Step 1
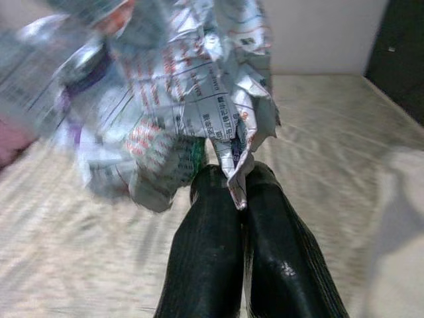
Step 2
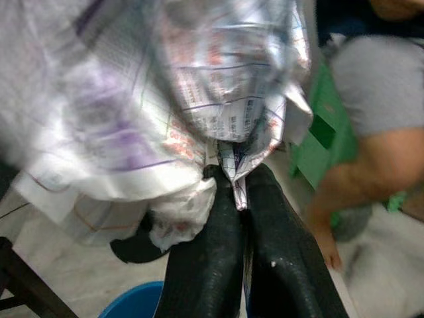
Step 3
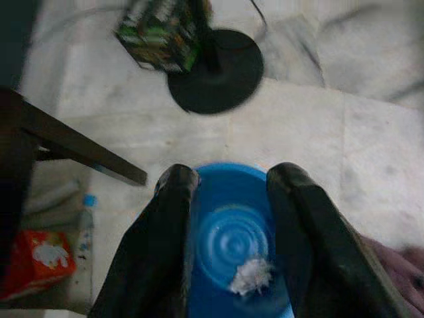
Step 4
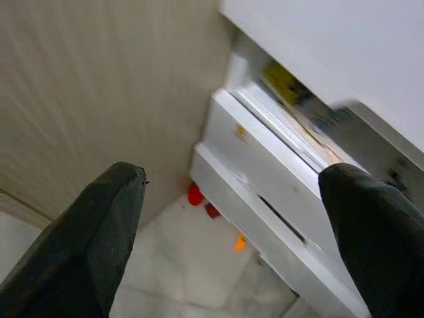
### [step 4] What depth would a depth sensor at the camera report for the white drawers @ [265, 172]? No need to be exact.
43 centimetres

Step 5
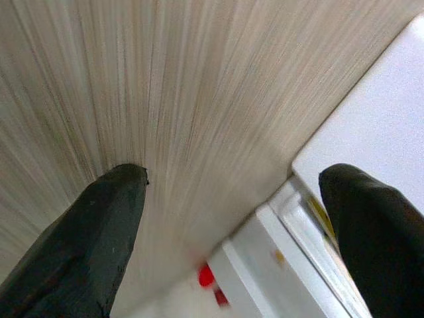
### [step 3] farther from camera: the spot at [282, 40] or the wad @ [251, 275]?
the spot at [282, 40]

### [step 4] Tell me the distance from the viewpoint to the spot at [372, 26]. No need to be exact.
18 centimetres

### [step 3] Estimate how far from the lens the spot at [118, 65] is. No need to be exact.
84 centimetres

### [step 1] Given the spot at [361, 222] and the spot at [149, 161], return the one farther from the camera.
the spot at [361, 222]

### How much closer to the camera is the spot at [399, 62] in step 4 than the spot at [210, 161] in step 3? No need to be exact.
52 centimetres

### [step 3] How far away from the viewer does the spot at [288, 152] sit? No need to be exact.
67 centimetres

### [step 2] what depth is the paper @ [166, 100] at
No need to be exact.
7 centimetres

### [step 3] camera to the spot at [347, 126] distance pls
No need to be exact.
66 centimetres

